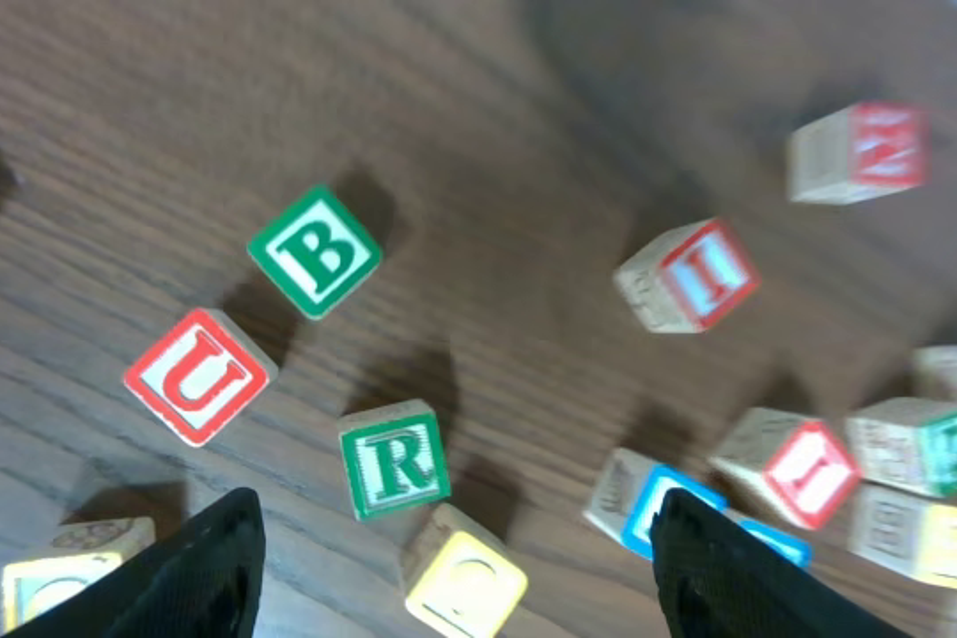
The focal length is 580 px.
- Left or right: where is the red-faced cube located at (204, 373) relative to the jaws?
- left
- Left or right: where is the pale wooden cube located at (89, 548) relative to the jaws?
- left
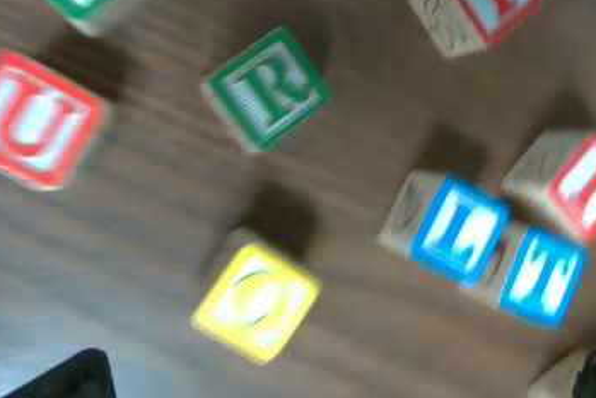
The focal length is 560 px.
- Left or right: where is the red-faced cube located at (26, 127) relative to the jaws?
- left
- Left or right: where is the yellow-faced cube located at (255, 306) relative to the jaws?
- left
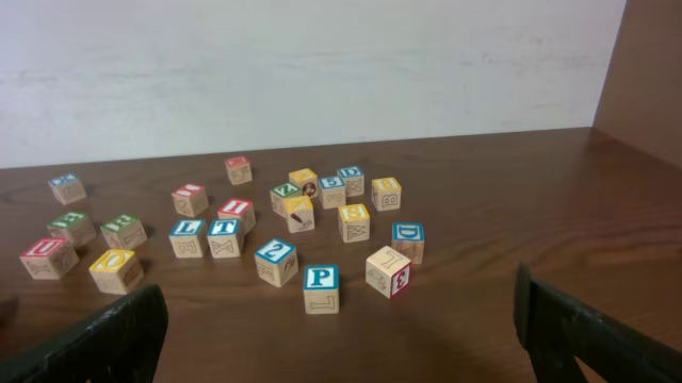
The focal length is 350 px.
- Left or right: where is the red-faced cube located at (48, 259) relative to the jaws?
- left
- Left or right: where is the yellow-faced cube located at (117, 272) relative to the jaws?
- left
